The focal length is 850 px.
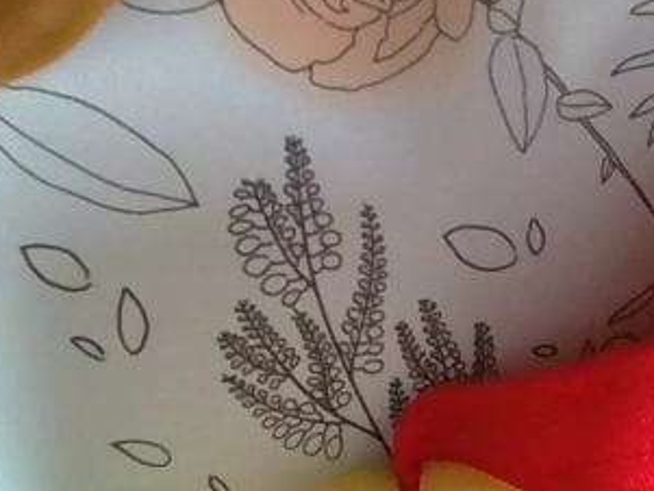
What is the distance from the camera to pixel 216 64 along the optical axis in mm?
77

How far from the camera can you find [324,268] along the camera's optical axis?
0.086 m

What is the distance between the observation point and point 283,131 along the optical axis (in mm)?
81

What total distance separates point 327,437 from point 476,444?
0.055 ft

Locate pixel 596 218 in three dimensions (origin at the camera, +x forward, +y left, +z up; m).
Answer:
(0.092, -0.030, 0.003)

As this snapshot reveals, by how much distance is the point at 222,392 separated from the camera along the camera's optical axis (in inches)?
3.47

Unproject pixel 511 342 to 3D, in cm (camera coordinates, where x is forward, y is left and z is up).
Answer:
(9.4, -2.1, -1.1)

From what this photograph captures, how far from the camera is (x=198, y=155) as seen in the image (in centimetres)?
8.0

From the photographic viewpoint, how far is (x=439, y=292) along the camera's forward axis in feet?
0.296

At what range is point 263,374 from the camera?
8.9 cm

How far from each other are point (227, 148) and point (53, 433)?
0.107ft

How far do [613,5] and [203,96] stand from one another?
0.043 m

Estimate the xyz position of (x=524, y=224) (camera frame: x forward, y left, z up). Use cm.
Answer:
(9.0, -2.1, 0.2)

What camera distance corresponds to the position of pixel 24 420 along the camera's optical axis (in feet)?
0.277

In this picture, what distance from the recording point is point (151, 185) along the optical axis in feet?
0.262

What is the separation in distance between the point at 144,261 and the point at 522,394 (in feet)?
0.142
